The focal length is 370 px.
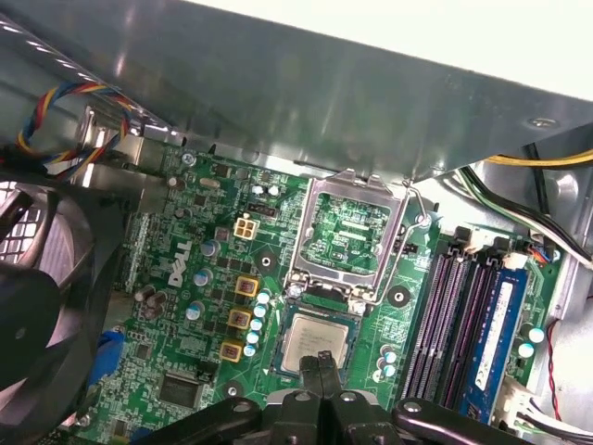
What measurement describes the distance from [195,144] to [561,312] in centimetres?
22.8

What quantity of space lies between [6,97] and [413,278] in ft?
0.626

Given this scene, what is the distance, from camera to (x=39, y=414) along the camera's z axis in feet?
0.434

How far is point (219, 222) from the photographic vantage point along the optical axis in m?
0.203

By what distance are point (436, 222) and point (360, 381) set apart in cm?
9.7

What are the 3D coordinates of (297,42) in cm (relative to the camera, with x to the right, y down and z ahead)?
(0.0, -3.3, 6.5)

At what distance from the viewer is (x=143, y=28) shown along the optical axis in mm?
77

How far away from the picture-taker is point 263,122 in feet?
0.442

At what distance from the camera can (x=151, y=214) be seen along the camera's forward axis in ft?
0.670

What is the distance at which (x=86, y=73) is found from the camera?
123 millimetres

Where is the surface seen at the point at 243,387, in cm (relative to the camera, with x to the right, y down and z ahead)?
(-3.0, 8.9, 20.3)

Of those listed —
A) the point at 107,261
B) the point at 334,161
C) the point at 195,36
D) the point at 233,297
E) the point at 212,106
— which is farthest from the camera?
the point at 233,297

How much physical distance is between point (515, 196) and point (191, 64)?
191 millimetres

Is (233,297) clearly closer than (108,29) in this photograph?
No

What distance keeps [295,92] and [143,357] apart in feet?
0.581

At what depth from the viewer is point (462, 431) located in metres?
0.093

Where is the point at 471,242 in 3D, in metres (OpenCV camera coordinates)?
(0.086, 0.008, 0.180)

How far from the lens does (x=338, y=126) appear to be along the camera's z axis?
0.374ft

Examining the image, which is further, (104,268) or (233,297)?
(233,297)

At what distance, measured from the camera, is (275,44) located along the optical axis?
6.9 cm

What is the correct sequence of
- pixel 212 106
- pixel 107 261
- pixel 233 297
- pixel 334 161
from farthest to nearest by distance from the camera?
1. pixel 233 297
2. pixel 334 161
3. pixel 107 261
4. pixel 212 106

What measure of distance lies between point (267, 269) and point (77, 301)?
9.1cm
